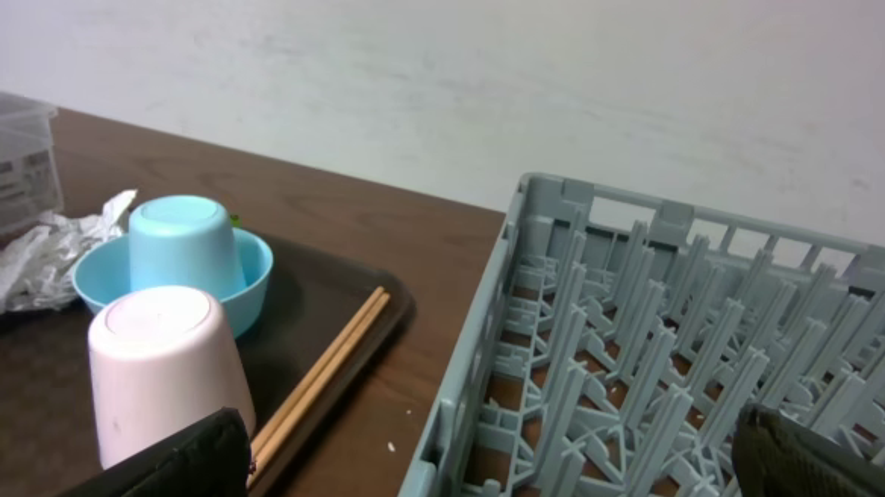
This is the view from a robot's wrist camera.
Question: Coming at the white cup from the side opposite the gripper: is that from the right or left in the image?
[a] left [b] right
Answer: [a] left

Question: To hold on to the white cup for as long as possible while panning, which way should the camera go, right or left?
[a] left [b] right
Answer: [a] left

